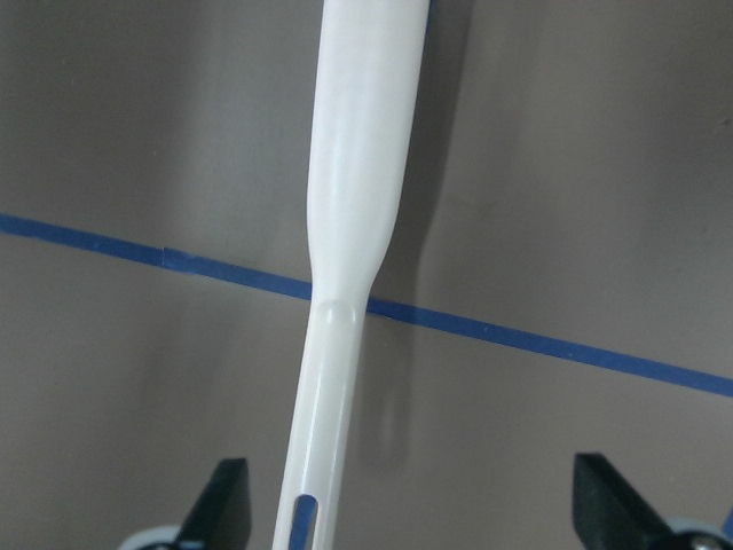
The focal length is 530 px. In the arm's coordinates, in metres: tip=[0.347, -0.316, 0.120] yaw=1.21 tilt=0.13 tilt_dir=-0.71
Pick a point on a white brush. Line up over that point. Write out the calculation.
White brush: at (355, 172)
Spot straight below the gripper: (402, 334)
Offset right in the picture ≈ -0.019 m
Offset up in the picture ≈ 0.087 m
Picture right, in the arm's axes = (cos(yaw), sin(yaw)) = (cos(1.21), sin(1.21)) = (0.353, 0.936)
Picture up, in the arm's axes = (-sin(yaw), cos(yaw)) = (-0.936, 0.353)
Move = offset right × picture right + offset up × picture up = -0.019 × (0.353, 0.936) + 0.087 × (-0.936, 0.353) = (-0.088, 0.013) m
Goal = tip + move = (0.347, -0.316) + (-0.088, 0.013) = (0.259, -0.303) m
Distance to move = √((-0.088)² + 0.013²) = 0.089 m
Lined up to begin with (within 0.02 m)? 0.089 ≥ 0.02, so no
